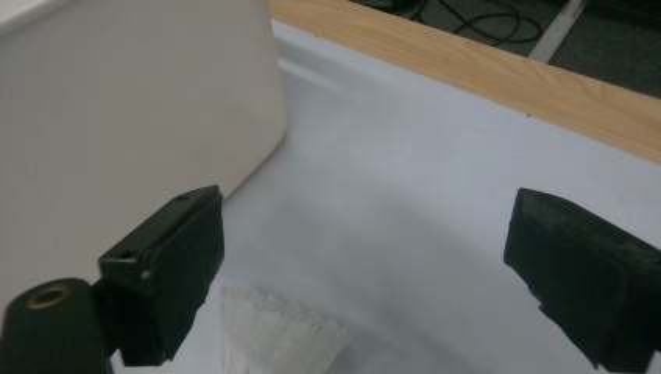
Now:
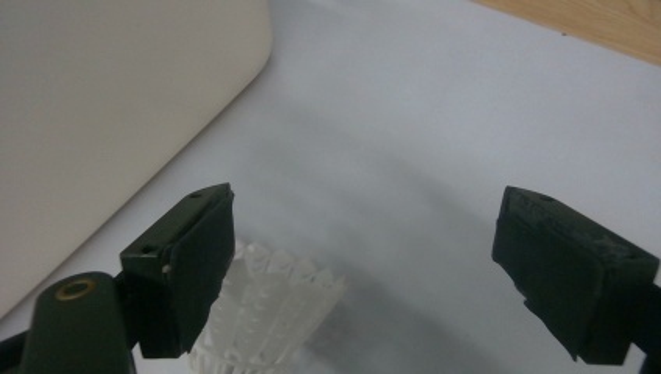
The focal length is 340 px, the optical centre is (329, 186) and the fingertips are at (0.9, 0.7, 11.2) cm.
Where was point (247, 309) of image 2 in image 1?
[265, 354]
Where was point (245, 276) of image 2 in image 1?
[263, 324]
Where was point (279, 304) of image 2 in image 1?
[292, 350]
